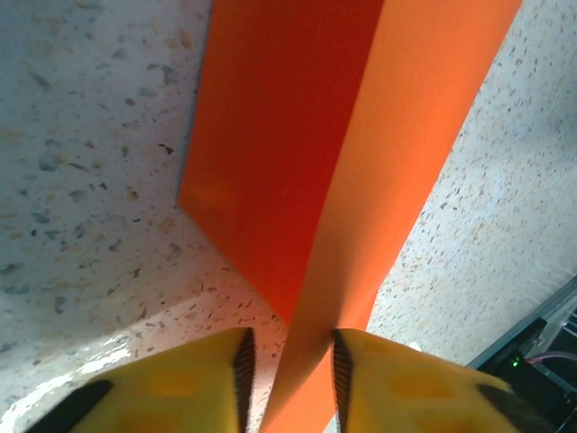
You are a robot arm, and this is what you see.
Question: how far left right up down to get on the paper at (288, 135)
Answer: left by 0.1 centimetres; up by 5.7 centimetres

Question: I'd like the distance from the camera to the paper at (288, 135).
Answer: 6.2 centimetres

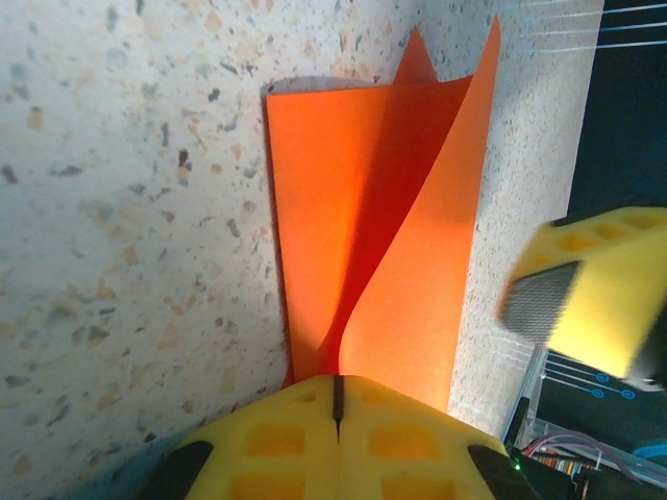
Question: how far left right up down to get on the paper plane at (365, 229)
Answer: right by 0.6 centimetres; up by 3.5 centimetres

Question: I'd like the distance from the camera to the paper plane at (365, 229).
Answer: 9.3 centimetres

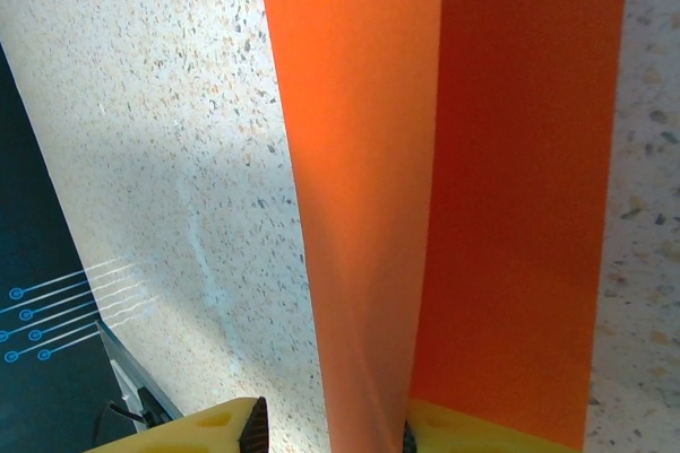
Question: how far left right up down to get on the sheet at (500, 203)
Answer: right by 3.7 centimetres; up by 4.0 centimetres

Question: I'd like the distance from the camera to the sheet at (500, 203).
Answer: 9.4 centimetres

